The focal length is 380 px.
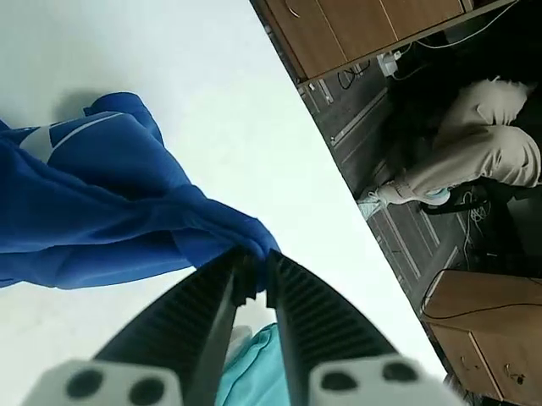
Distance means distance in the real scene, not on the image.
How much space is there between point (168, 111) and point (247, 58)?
0.107 meters

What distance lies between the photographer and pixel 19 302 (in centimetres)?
26.6

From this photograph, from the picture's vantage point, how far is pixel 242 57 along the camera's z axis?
38.7cm

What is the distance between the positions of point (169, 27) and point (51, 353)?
28.2 centimetres

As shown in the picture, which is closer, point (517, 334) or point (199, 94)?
point (199, 94)

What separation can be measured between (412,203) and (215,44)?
5.093ft

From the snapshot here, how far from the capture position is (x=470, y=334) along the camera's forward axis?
5.089ft

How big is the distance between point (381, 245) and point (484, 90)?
70.4cm

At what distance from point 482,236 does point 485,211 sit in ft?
0.450

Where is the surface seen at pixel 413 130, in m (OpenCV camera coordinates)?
(0.573, -0.311, 1.637)

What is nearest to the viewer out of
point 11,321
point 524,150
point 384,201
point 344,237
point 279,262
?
point 279,262

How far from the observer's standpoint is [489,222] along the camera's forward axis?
2127 mm

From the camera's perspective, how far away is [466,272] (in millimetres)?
1796

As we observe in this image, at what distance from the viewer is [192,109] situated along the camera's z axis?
13.81 inches

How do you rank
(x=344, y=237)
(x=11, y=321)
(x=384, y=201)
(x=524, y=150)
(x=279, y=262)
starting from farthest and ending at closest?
(x=384, y=201) > (x=524, y=150) > (x=344, y=237) > (x=11, y=321) > (x=279, y=262)

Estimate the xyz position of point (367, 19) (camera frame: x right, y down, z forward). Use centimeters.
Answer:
(25.3, -52.8, 109.8)

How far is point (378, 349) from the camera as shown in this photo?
9.1cm

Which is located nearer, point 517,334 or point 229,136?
point 229,136

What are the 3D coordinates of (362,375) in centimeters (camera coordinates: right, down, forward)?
(1.7, 3.4, 7.7)

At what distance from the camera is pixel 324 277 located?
1.437ft

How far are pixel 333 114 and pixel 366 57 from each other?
35.6 cm

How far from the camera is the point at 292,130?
0.422m

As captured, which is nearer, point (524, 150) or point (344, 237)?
point (344, 237)
